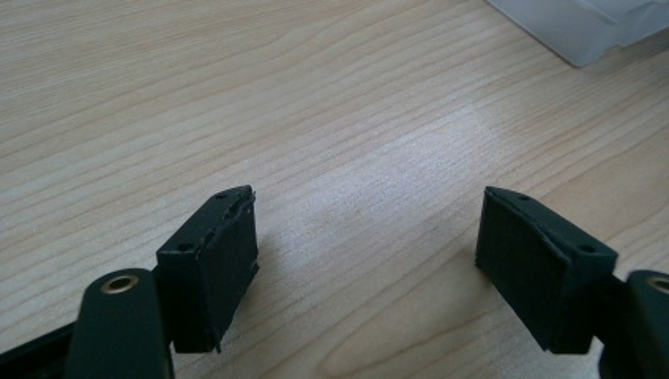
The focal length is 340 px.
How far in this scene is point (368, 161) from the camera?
122 millimetres

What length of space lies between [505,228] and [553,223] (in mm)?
11

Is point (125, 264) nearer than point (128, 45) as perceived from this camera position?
Yes

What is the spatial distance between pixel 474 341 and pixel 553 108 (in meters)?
0.098

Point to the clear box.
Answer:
(592, 24)

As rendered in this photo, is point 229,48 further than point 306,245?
Yes

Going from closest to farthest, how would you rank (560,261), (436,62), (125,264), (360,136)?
1. (560,261)
2. (125,264)
3. (360,136)
4. (436,62)

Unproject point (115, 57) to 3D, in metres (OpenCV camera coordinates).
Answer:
(-0.096, -0.058, 0.149)

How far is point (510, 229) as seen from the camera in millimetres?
77

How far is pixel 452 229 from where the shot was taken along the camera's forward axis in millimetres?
109

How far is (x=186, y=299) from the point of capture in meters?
0.065

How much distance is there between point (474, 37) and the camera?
156 millimetres

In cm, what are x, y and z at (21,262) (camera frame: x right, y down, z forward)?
(-9.5, 2.2, 10.3)

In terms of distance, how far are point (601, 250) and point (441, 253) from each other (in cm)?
4.8

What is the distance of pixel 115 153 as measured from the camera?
4.87 inches

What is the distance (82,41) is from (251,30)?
7.6cm

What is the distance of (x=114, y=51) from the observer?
151mm

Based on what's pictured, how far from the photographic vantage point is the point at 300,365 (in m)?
0.090
